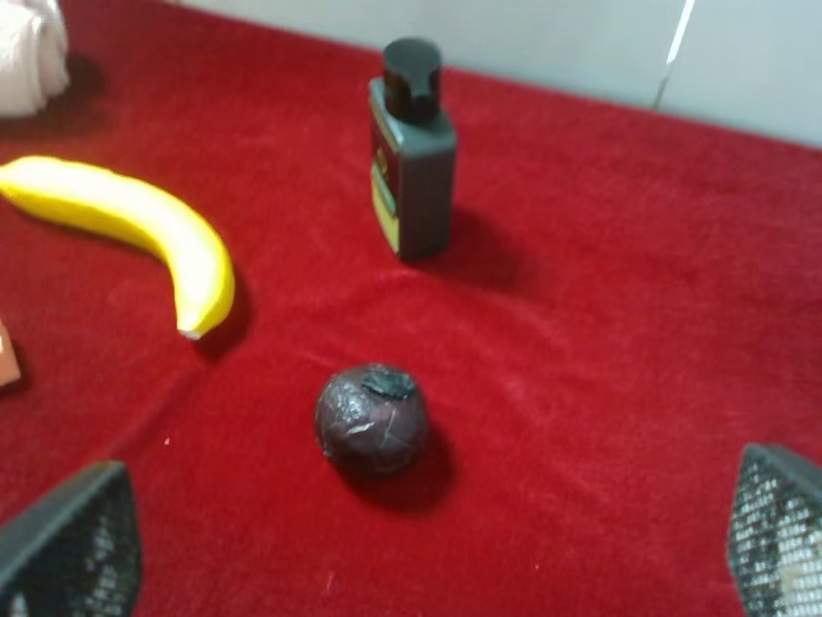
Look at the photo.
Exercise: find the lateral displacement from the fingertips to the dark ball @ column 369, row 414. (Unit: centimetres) For the dark ball @ column 369, row 414: 2.3 centimetres left.
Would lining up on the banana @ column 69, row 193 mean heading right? No.
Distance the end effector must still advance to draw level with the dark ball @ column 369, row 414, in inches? Approx. 8.9 inches.
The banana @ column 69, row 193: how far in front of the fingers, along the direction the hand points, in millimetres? Still 374 millimetres.
